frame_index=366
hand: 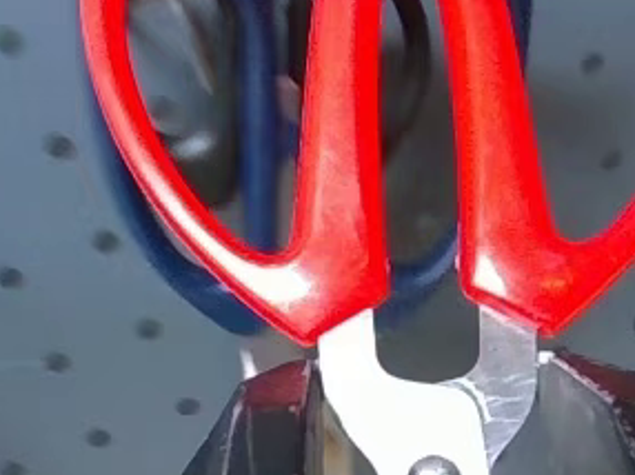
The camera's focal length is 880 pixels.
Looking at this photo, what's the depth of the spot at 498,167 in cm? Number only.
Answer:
9.9
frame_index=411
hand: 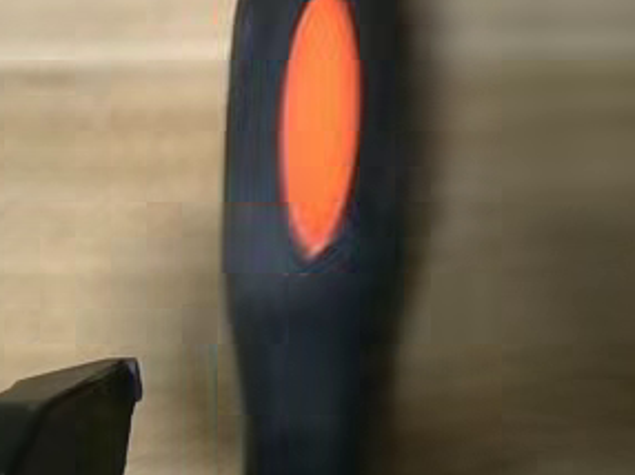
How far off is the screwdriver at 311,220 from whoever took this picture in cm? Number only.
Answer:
11.6
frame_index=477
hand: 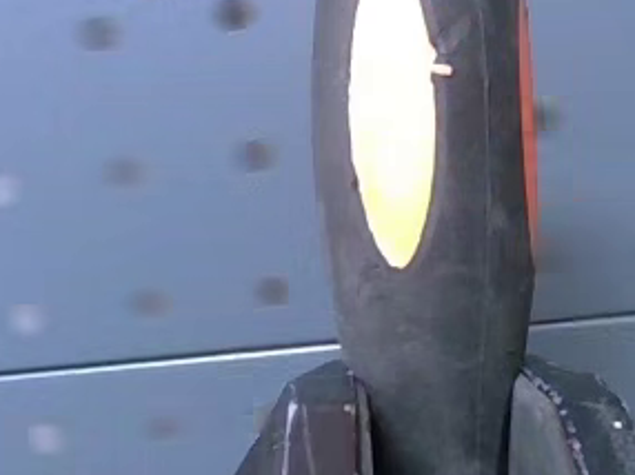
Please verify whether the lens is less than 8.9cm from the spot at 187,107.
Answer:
no
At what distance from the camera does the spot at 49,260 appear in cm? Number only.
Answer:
17.4
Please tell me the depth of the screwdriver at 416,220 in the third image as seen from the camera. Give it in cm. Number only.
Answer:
8.6
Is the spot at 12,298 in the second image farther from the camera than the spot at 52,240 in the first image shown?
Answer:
no
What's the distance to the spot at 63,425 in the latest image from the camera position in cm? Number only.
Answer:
17.7
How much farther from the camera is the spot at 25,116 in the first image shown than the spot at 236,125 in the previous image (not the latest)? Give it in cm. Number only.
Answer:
8.0
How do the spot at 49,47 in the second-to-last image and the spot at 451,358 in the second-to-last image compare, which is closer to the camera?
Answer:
spot at 451,358 in the second-to-last image
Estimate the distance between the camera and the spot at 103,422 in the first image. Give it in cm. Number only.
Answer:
23.3
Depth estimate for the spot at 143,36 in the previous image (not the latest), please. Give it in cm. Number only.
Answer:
14.8
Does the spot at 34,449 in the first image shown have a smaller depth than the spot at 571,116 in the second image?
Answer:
no
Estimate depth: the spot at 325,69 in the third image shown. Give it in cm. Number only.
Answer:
9.4
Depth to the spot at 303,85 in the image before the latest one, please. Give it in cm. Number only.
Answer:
11.8
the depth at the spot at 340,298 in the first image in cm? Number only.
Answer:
9.7
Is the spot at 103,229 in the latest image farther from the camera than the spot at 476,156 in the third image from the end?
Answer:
yes
